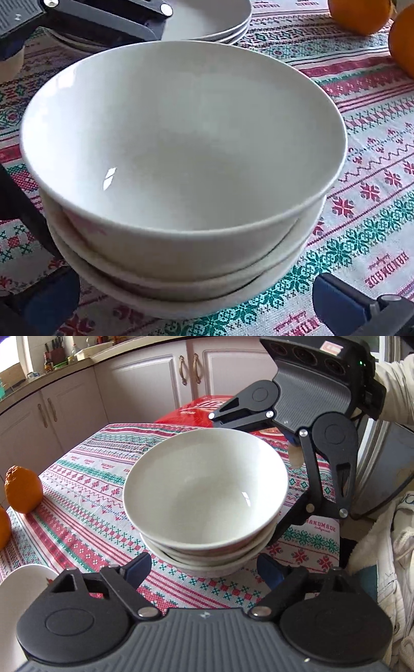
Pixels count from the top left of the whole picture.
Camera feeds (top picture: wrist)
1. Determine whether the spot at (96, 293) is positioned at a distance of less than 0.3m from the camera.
Yes
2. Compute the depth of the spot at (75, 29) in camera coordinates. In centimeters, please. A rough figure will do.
17
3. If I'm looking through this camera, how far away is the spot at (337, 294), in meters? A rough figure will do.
0.12
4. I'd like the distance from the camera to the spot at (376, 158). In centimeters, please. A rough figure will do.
26
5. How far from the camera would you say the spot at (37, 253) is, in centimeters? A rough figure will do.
18
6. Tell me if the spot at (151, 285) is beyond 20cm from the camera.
No
